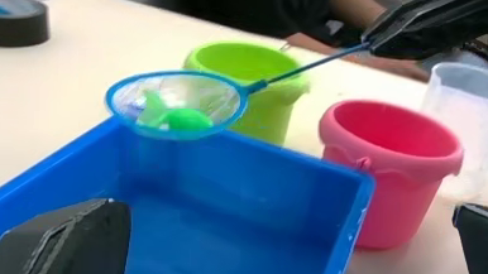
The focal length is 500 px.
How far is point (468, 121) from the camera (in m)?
0.456
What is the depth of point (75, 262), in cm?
7.0
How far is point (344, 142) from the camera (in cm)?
36.4
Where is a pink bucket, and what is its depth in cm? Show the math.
Pixel: (397, 131)
Edge pixels: (374, 103), (420, 223)
Span in the image = sqrt((420 - 374)^2 + (223 - 103)^2) = 129 px
Physical span: about 11.3 cm
Distance = focal length * physical span / span in the image = 500 * 11.3 / 129 = 43.8 cm
